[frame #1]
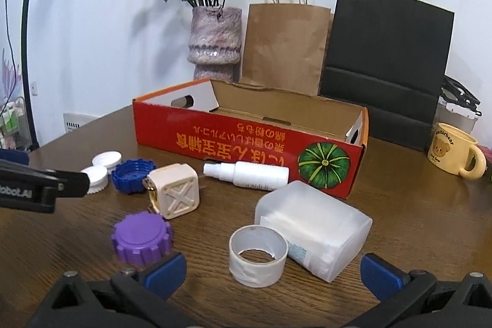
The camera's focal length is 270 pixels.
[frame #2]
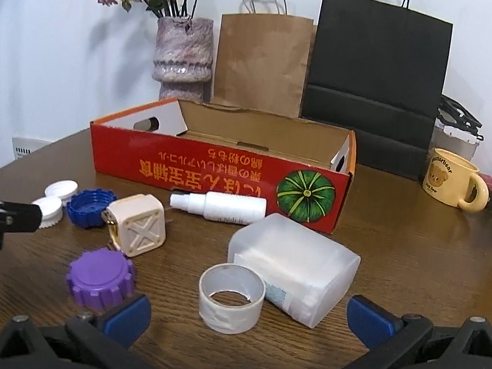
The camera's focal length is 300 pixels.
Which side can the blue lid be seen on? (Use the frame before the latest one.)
left
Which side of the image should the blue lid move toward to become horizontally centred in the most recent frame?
right
